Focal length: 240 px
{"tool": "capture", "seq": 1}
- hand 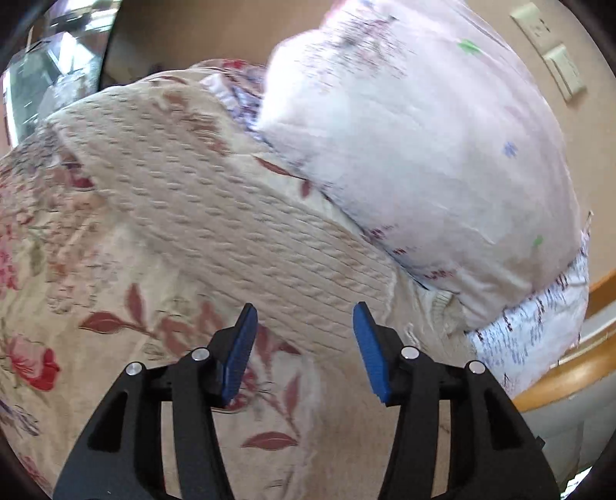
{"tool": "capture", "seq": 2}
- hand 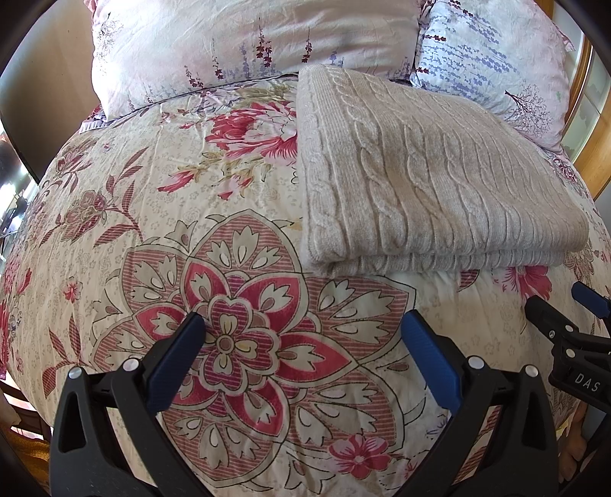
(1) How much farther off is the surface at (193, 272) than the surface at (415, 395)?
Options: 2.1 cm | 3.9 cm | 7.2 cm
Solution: 3.9 cm
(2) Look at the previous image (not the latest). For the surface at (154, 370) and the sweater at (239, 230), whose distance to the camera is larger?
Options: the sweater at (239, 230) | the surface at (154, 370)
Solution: the sweater at (239, 230)
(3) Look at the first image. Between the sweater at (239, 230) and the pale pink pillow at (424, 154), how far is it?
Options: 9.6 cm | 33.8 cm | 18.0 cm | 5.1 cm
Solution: 18.0 cm
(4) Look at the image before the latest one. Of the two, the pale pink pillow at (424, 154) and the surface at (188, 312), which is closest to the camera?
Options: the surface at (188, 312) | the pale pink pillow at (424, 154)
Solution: the surface at (188, 312)
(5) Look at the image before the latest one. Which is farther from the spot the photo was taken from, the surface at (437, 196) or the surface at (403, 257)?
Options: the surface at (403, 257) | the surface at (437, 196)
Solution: the surface at (403, 257)
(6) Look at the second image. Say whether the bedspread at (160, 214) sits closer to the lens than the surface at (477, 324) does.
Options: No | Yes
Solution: No
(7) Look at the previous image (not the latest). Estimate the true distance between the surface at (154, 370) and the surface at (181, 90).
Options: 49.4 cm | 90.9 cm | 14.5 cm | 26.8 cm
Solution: 26.8 cm
